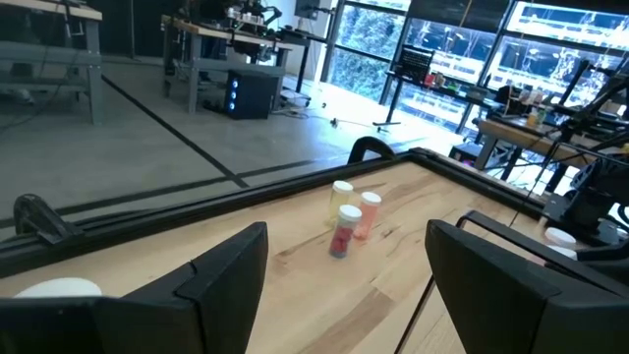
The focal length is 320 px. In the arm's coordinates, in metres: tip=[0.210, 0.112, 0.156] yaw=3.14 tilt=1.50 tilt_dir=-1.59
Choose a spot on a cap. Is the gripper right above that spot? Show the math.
Cap: pixel (350, 212)
Where the gripper would land: below the image
Gap right in the image ~ 0.058 m
Gap up in the image ~ 0.229 m
Image right, in the arm's axes = (cos(yaw), sin(yaw)) = (cos(3.14), sin(3.14)) = (-1.000, 0.002)
Image up, in the arm's axes = (-sin(yaw), cos(yaw)) = (-0.002, -1.000)
Move = gap right * image right + gap up * image up = 0.058 * (-1.000, 0.002) + 0.229 * (-0.002, -1.000) = (-0.058, -0.229) m
Target = tip + move = (0.210, 0.112) + (-0.058, -0.229) = (0.152, -0.117) m
Length of the move = sqrt((-0.058)**2 + (-0.229)**2) = 0.236 m
Lined up (within 0.02 m)? 0.236 >= 0.02, so no
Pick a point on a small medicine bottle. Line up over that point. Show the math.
Small medicine bottle: pixel (370, 198)
Where the gripper would land: below the image
Gap right in the image ~ 0.091 m
Gap up in the image ~ 0.283 m
Image right, in the arm's axes = (cos(yaw), sin(yaw)) = (cos(3.14), sin(3.14)) = (-1.000, 0.002)
Image up, in the arm's axes = (-sin(yaw), cos(yaw)) = (-0.002, -1.000)
Move = gap right * image right + gap up * image up = 0.091 * (-1.000, 0.002) + 0.283 * (-0.002, -1.000) = (-0.092, -0.283) m
Target = tip + move = (0.210, 0.112) + (-0.092, -0.283) = (0.118, -0.171) m
Length of the move = sqrt((-0.092)**2 + (-0.283)**2) = 0.298 m
Lined up before moving (within 0.02 m)? 0.298 >= 0.02, so no
